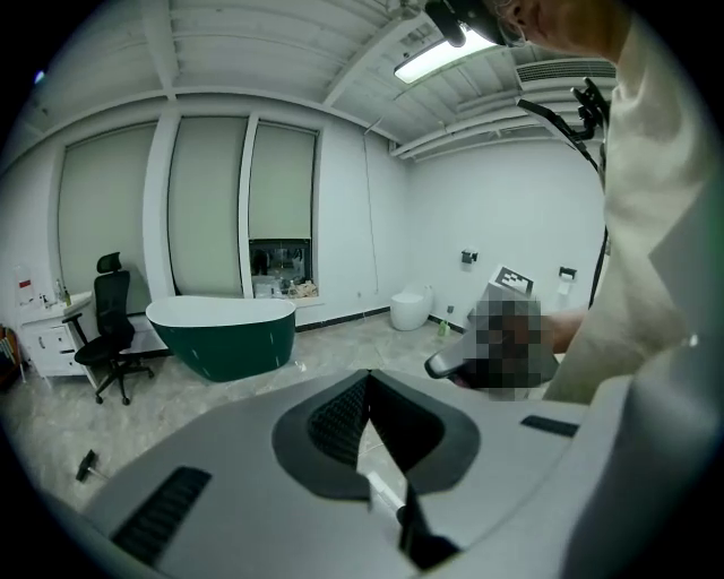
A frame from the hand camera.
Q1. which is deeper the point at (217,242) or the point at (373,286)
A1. The point at (373,286)

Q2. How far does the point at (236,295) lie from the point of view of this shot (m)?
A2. 1.68 m

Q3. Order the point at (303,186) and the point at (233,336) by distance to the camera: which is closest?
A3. The point at (233,336)

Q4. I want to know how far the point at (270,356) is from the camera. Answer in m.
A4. 1.30 m

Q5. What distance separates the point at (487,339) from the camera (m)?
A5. 0.16 m

